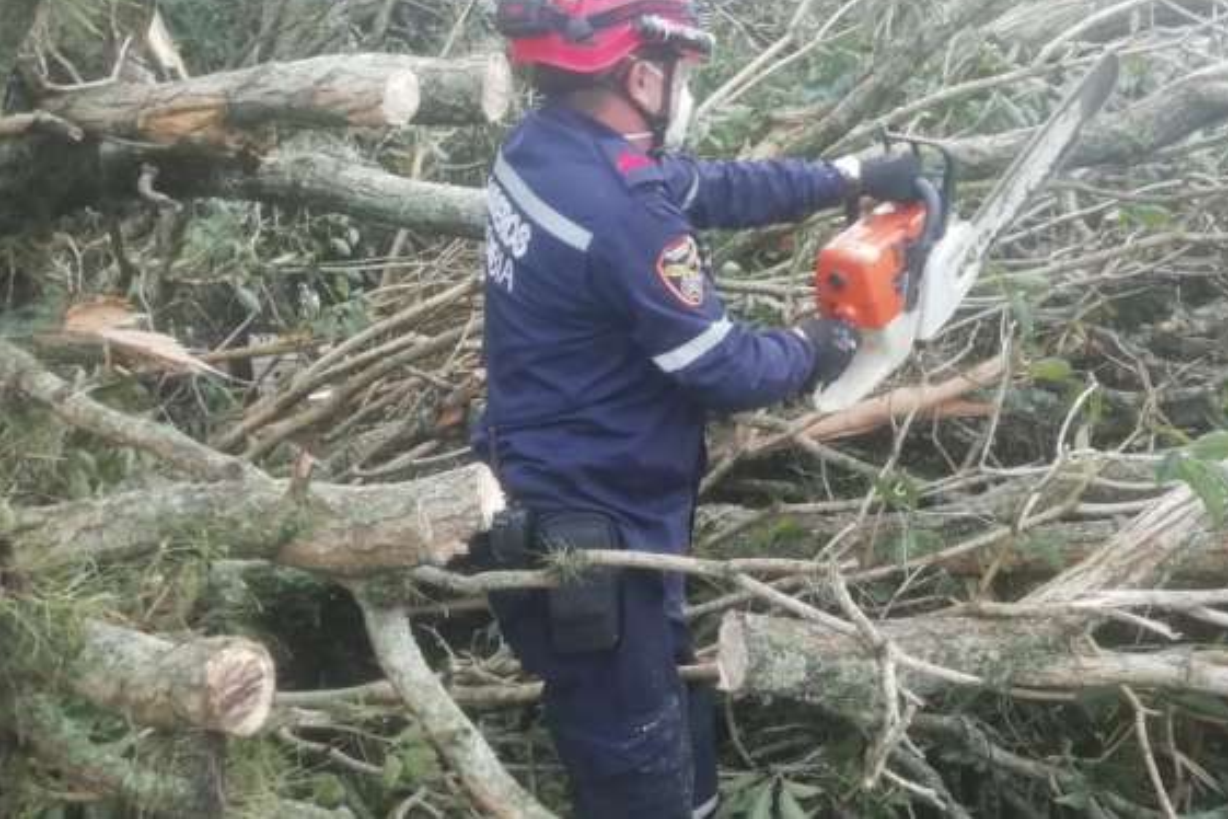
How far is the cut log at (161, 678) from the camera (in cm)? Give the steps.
Endpoints: (72, 663), (276, 691)
True size ≈ 24.8 cm
Size in the image = sqrt((276 - 72)^2 + (691 - 663)^2) = 206 px
Focal length ≈ 1390 px
Distance = focal length * true size / size in the image = 1390 * 24.8 / 206 = 167.3 cm
